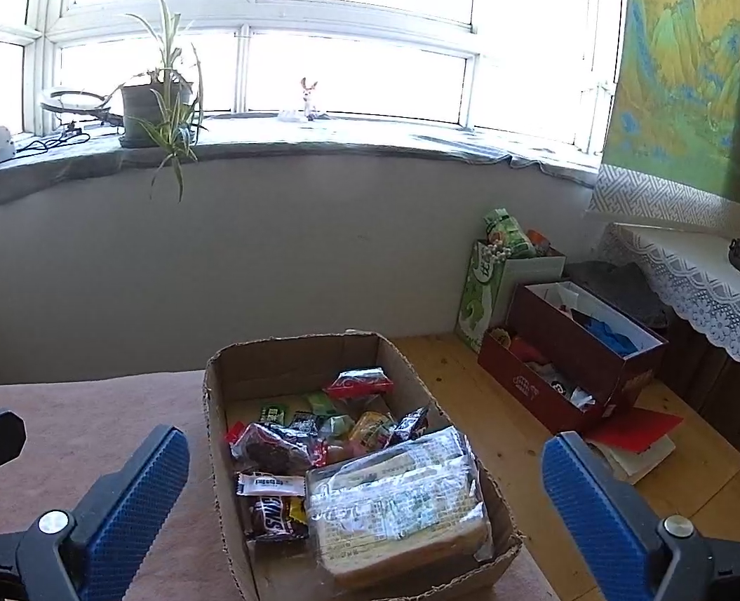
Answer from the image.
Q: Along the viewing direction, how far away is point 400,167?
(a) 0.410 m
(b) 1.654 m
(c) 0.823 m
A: (c) 0.823 m
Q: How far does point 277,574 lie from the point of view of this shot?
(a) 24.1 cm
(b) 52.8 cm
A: (a) 24.1 cm
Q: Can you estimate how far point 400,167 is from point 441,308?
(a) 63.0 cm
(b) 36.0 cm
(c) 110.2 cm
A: (b) 36.0 cm
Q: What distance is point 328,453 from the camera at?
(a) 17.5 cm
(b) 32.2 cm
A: (b) 32.2 cm
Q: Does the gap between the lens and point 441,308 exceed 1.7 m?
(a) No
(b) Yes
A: (a) No
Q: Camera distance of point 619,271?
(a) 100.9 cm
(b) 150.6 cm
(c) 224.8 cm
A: (a) 100.9 cm
